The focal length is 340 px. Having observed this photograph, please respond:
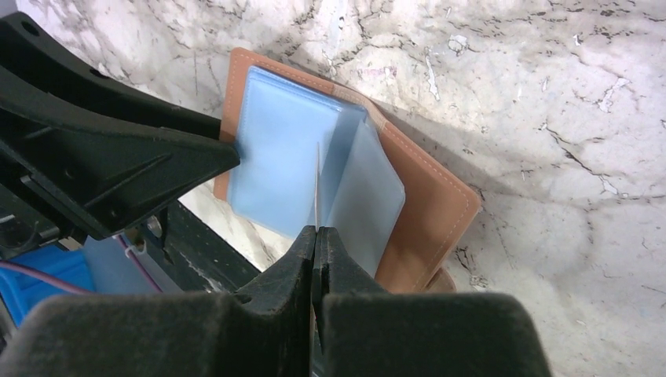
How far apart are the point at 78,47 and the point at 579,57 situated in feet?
1.52

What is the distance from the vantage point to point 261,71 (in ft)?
0.61

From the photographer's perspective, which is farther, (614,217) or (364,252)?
(364,252)

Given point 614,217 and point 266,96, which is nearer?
point 614,217

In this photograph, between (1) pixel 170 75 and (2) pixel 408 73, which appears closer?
(2) pixel 408 73

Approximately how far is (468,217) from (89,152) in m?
0.18

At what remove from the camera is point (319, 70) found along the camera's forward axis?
0.619 ft

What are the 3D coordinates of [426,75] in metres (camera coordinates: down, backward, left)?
(-0.053, -0.154, -0.041)

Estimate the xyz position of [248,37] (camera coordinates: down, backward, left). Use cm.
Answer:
(-9.6, -21.3, 5.5)

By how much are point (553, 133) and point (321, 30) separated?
0.12 m

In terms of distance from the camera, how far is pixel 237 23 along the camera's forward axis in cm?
21.5

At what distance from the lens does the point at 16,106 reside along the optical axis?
0.14 meters

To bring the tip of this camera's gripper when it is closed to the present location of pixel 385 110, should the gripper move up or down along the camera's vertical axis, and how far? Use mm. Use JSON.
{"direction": "up", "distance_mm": 59}

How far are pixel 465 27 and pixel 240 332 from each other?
0.14 metres

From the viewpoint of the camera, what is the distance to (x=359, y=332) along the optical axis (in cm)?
3.2

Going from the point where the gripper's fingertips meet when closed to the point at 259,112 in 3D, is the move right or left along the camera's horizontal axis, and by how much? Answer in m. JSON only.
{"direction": "left", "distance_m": 0.036}

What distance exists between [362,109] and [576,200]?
0.336 feet

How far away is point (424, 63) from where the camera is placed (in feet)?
0.50

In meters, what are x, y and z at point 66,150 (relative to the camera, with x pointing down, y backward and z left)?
(-0.019, -0.161, 0.129)

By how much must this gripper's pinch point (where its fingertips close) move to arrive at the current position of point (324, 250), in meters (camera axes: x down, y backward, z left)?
(0.001, 0.039, -0.003)

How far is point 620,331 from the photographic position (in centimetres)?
14.0

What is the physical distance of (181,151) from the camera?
0.595 feet

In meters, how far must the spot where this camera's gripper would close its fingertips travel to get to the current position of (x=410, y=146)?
0.06

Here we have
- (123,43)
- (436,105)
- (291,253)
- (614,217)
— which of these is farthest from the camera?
(123,43)

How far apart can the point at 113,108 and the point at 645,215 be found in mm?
251

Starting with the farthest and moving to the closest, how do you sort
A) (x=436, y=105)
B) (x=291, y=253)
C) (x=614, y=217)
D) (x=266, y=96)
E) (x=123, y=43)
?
(x=123, y=43) → (x=266, y=96) → (x=436, y=105) → (x=614, y=217) → (x=291, y=253)

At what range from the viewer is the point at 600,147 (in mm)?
124
